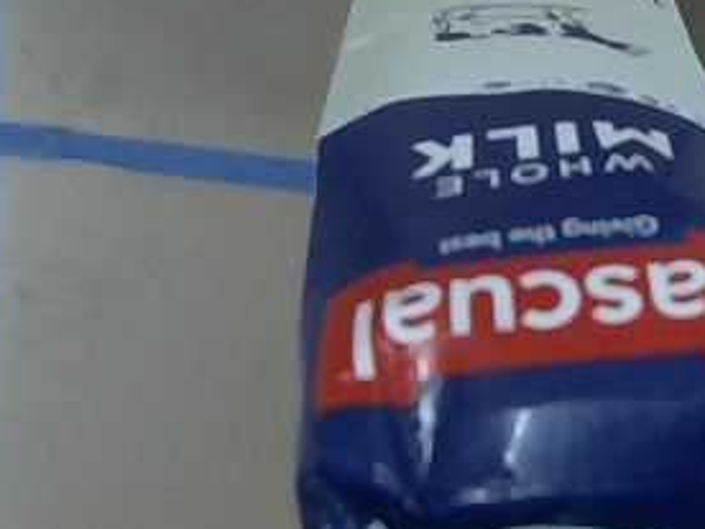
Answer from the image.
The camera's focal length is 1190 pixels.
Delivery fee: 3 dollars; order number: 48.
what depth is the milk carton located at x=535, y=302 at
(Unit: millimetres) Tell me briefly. The milk carton located at x=535, y=302 sits about 135 millimetres away.
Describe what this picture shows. A blue, white and red package of whole milk appears upside down in front of a plain greyish surface with blue tape on it.
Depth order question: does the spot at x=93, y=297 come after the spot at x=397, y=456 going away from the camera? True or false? true
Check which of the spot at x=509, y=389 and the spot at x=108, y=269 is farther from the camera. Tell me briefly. The spot at x=108, y=269 is deeper.
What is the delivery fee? 3 dollars
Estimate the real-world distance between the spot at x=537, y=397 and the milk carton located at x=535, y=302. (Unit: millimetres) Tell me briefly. 12 millimetres
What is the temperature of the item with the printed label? Can't tell from the photo
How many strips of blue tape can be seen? One strip
